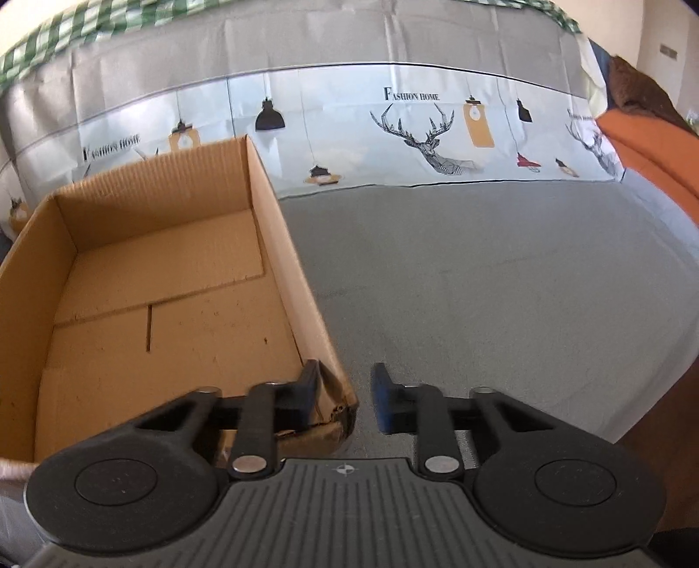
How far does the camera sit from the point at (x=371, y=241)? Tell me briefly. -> The depth of the point at (x=371, y=241) is 15.7 in.
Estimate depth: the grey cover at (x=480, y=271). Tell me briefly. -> From the viewpoint of this photo, the grey cover at (x=480, y=271) is 14.4 in away.
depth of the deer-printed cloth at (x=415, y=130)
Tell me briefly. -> Looking through the camera, the deer-printed cloth at (x=415, y=130) is about 23.6 in away.
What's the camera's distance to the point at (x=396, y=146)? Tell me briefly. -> From the viewpoint of this photo, the point at (x=396, y=146) is 23.1 in away.
